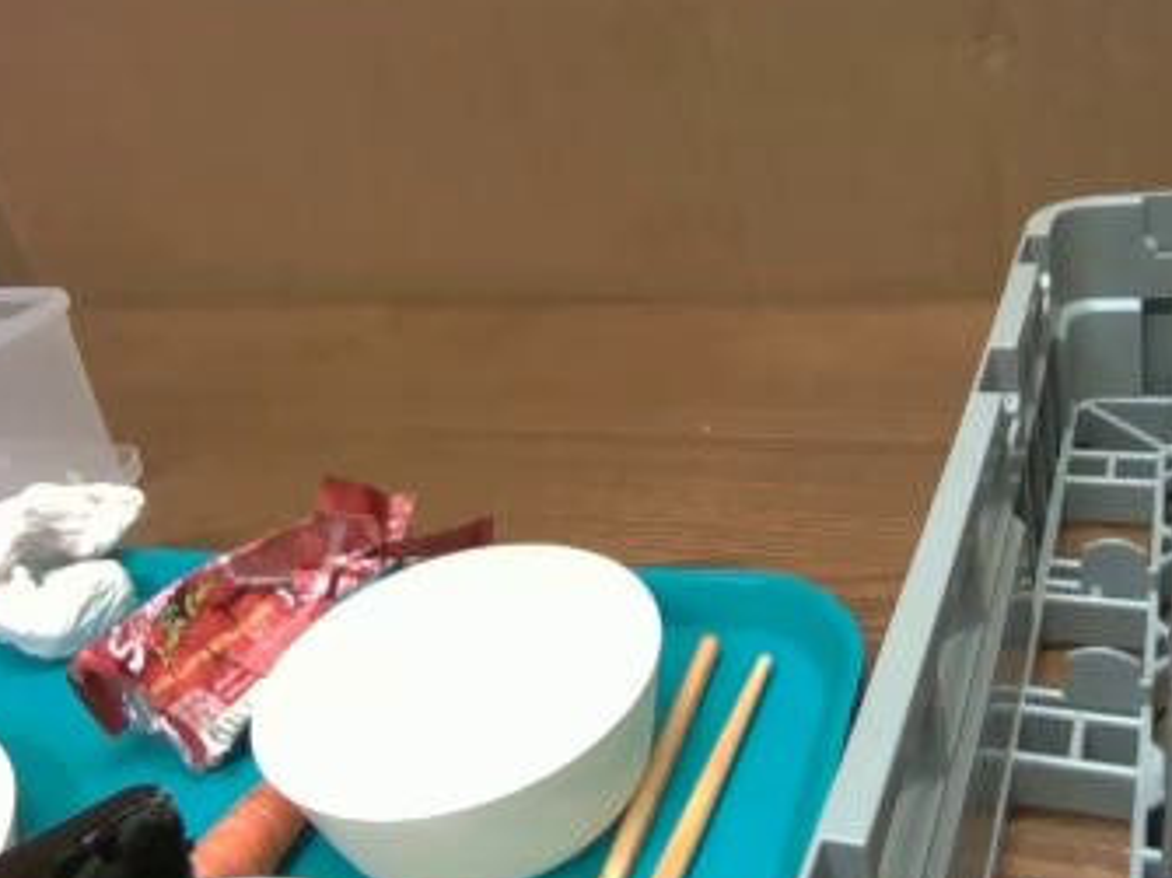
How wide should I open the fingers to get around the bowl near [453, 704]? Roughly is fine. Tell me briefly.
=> Probably around 11 cm.
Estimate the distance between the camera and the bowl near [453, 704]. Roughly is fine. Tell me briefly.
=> Depth: 33 cm.
